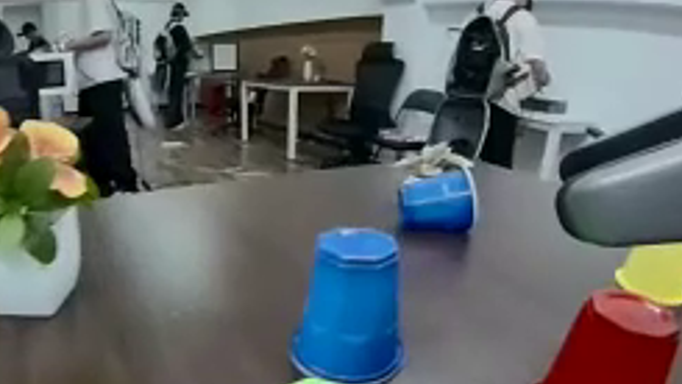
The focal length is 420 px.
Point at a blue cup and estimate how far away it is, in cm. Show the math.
Pixel: (349, 338)
Endpoints: (307, 307), (399, 307)
Span in the image = 399 - 307 = 92 px
True span ≈ 5.2 cm
Distance from the camera = focal length * true span / span in the image = 420 * 5.2 / 92 = 23.7 cm
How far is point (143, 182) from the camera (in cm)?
312.7
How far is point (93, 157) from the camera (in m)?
2.555
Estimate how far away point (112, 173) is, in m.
2.648
